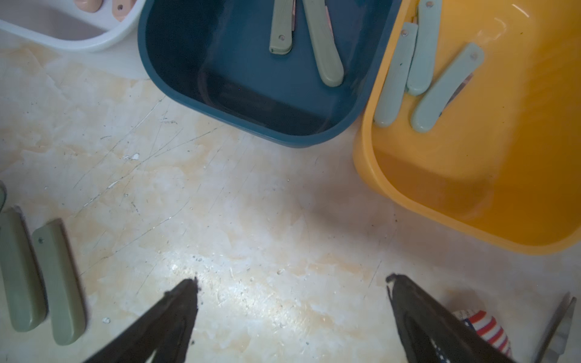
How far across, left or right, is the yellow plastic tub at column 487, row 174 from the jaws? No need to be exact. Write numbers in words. right: nineteen centimetres
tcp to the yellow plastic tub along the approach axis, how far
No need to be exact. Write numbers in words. twelve centimetres
